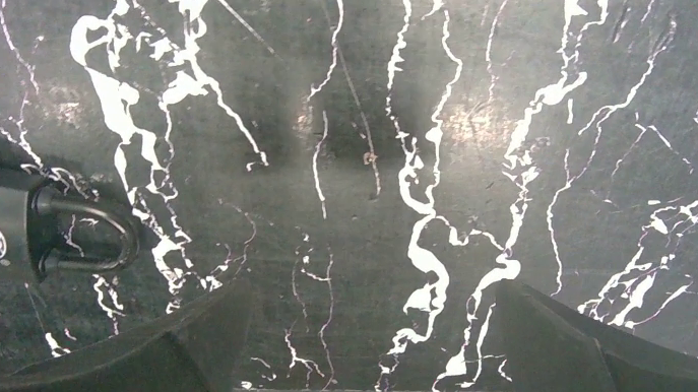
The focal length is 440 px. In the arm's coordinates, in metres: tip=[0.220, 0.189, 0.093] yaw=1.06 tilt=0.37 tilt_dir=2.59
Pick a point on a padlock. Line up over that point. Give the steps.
Padlock: pixel (6, 204)
Going straight down, the gripper lands at: (358, 191)
Offset right in the image ≈ -0.150 m
Offset up in the image ≈ 0.008 m, ignoring height (the point only appears below the landing spot because of the viewpoint)
Image right, in the arm's axes = (cos(yaw), sin(yaw)) = (cos(1.06), sin(1.06)) = (0.489, 0.872)
Image up, in the arm's axes = (-sin(yaw), cos(yaw)) = (-0.872, 0.489)
Move = offset right × image right + offset up × image up = -0.150 × (0.489, 0.872) + 0.008 × (-0.872, 0.489) = (-0.080, -0.127) m
New position = tip + move = (0.220, 0.189) + (-0.080, -0.127) = (0.140, 0.062) m
Length of the move = √((-0.080)² + (-0.127)²) = 0.150 m
Lined up to begin with (within 0.02 m)? 0.150 ≥ 0.02, so no
